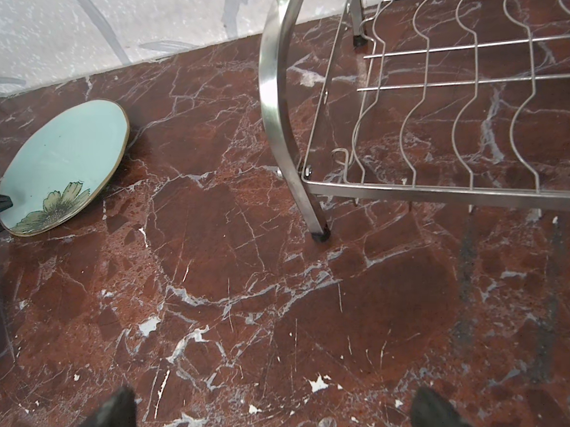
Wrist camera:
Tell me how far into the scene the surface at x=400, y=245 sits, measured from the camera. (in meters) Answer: 0.258 m
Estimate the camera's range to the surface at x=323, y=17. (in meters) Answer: 0.424 m
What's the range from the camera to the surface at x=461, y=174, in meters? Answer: 0.272 m
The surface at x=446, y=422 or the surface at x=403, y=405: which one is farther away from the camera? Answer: the surface at x=403, y=405
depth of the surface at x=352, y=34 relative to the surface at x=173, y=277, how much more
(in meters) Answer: 0.086 m
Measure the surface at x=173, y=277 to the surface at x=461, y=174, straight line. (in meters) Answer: 0.264 m
